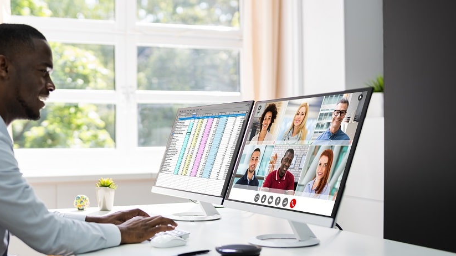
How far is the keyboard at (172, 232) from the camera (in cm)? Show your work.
Opposite edges: (156, 233), (188, 237)
Real size ≈ 9.5 cm
Apparent size = √((188 - 156)² + (237 - 233)²) = 32 px
Focal length ≈ 580 px
Distance = focal length × real size / apparent size = 580 × 9.5 / 32 = 172.2 cm
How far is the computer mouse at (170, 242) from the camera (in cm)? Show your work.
Opposite edges: (150, 241), (186, 241)
Real size ≈ 9.8 cm
Apparent size = 186 - 150 = 36 px
Distance = focal length × real size / apparent size = 580 × 9.8 / 36 = 157.9 cm
